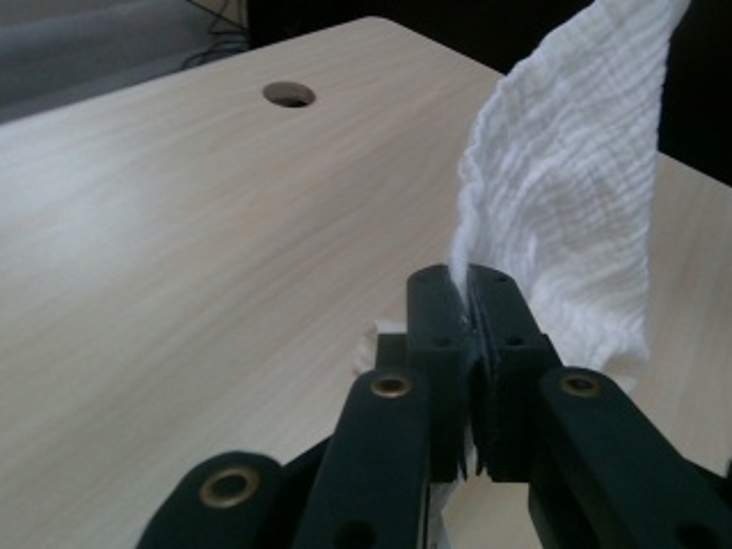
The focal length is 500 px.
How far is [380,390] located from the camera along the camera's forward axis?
0.071m

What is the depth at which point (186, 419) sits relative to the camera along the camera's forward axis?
0.820ft

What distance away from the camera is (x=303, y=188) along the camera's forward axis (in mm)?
384

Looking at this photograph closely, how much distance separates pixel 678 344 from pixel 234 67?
1.504 feet

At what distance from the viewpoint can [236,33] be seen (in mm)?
1939

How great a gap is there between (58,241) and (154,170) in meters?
0.087

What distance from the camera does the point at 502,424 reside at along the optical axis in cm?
7.5

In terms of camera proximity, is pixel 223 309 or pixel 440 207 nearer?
pixel 223 309

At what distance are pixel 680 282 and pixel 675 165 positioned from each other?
0.648 feet

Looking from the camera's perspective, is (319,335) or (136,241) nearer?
(319,335)

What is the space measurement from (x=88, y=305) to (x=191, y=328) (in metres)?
0.058

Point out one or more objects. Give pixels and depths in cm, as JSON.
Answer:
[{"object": "cloth", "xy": [563, 195], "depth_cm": 16.0}]

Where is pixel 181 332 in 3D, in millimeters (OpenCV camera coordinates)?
(-101, 32, 283)

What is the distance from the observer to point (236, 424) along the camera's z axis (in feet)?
0.827

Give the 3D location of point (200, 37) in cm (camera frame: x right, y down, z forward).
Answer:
(-59.1, -85.1, 182.3)

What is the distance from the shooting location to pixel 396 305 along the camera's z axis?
1.043ft

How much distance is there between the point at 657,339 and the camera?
12.94 inches

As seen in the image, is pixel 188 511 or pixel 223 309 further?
pixel 223 309
